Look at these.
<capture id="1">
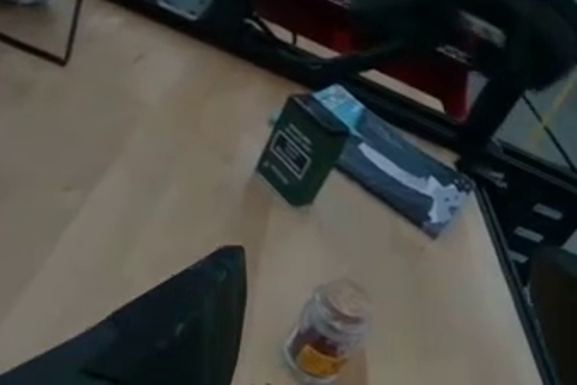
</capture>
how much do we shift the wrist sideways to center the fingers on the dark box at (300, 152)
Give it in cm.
left 4.6

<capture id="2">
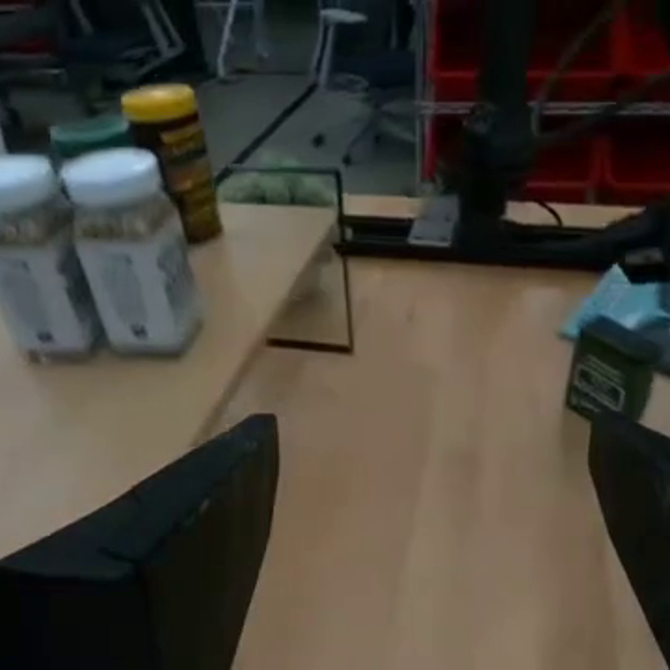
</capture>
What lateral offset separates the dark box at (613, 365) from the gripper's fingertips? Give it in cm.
right 16.0

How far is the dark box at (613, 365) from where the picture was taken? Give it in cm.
44.8

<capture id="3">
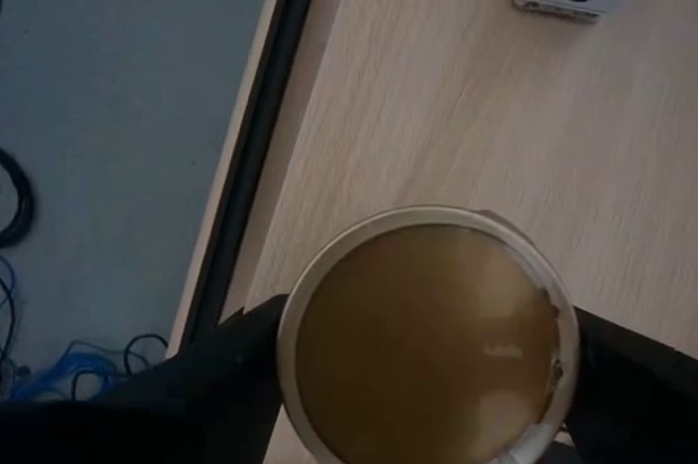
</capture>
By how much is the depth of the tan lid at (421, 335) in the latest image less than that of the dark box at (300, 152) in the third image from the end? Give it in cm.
38.4

